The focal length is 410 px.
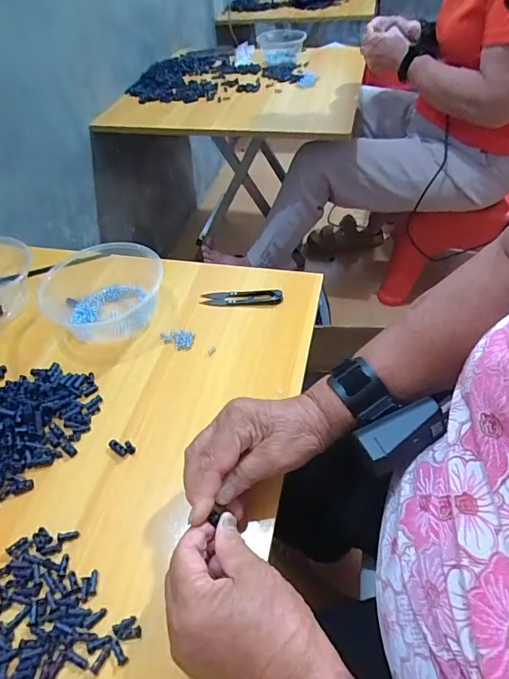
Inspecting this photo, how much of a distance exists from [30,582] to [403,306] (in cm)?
109.3

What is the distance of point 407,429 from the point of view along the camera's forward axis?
311mm

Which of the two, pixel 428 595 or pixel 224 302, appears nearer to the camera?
pixel 428 595

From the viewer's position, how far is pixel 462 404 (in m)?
0.25

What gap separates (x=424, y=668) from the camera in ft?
0.77

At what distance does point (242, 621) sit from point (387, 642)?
104 mm

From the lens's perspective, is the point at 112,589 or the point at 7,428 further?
the point at 7,428

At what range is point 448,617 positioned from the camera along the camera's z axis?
0.742ft

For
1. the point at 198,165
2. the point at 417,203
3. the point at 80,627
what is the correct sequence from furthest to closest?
the point at 198,165 → the point at 417,203 → the point at 80,627

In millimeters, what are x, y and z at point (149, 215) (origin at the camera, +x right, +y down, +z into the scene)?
(-337, -400, 1335)

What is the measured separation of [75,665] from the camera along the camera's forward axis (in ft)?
0.94

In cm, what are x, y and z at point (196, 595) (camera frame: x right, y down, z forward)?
(-3.6, 15.7, 25.4)

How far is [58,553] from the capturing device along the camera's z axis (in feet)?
1.09

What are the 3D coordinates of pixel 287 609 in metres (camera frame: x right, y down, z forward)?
(0.020, 0.163, 0.250)

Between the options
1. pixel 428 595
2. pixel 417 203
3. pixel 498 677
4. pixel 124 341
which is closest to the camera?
pixel 498 677

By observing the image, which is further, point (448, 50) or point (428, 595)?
point (448, 50)

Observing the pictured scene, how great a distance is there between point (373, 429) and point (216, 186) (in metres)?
1.40

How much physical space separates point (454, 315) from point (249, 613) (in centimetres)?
25.1

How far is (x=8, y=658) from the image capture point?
0.29 metres

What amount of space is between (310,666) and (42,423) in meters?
0.32

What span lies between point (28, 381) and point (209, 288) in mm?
232

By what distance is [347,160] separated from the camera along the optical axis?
37.97 inches

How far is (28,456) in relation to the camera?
1.280 feet
